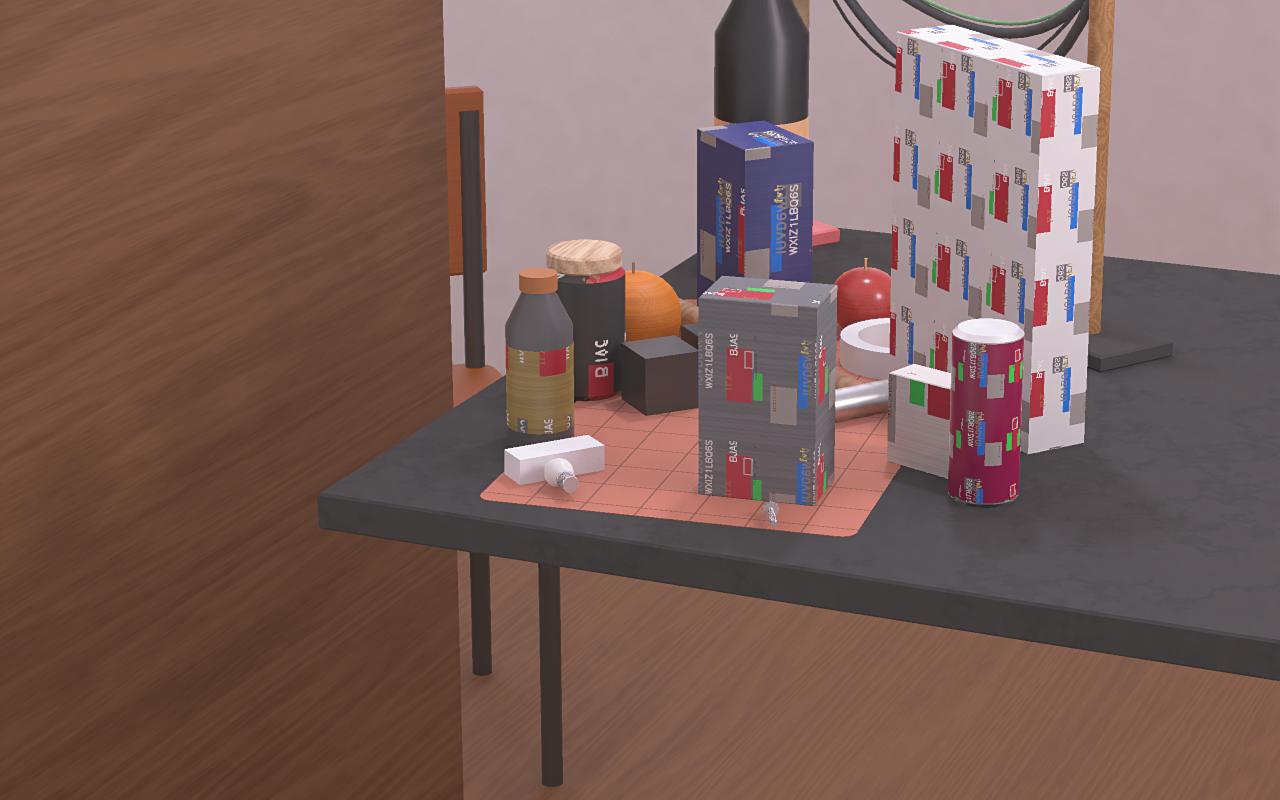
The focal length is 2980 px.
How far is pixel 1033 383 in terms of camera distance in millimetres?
2319

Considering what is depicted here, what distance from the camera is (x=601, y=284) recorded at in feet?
7.987

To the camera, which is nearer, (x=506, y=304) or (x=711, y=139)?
(x=711, y=139)

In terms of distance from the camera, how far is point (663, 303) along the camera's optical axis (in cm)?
254.0

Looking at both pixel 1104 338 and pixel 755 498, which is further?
pixel 1104 338

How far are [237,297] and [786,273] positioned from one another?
531 mm

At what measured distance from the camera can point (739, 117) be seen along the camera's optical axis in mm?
2742

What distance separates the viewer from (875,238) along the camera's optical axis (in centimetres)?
295.1

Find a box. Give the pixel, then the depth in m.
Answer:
[996, 212], 2.321 m

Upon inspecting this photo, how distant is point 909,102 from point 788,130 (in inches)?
13.95

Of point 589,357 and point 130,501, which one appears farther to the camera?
point 130,501

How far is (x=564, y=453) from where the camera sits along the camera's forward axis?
2.287m

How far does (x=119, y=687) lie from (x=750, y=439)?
2.496 feet

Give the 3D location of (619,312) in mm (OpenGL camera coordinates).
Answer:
(-17, 72, -2455)

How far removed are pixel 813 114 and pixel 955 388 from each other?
3.075 meters

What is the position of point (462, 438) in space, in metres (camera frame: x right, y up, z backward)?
(-0.142, -0.031, -2.383)

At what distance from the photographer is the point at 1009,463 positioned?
2216 millimetres

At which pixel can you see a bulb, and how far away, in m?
(561, 475), 2.249 m

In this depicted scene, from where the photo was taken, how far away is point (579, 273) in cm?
243.1
